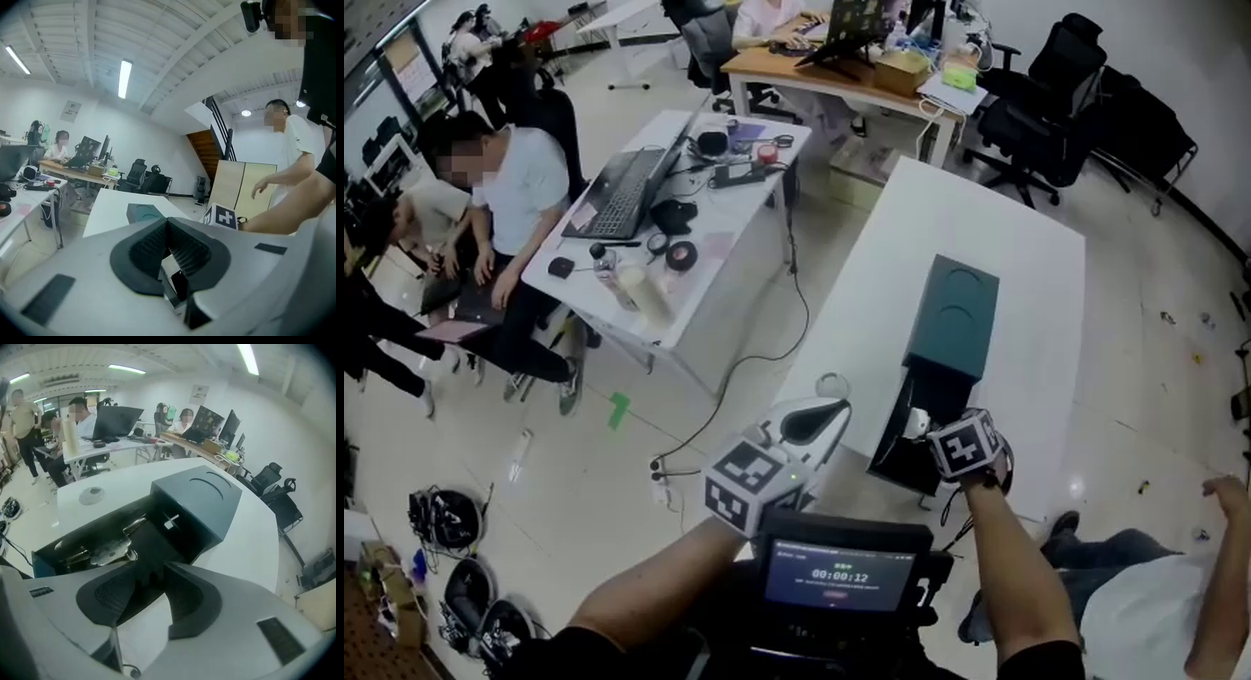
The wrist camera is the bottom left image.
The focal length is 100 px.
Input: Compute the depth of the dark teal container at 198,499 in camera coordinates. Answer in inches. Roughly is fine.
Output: roughly 8 inches
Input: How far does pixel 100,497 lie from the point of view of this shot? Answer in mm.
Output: roughly 224 millimeters
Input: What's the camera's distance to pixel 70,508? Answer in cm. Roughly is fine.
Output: roughly 18 centimeters
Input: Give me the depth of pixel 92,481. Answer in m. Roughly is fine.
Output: roughly 0.26 meters
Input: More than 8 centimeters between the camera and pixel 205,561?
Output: yes
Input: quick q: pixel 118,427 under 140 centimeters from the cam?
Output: yes
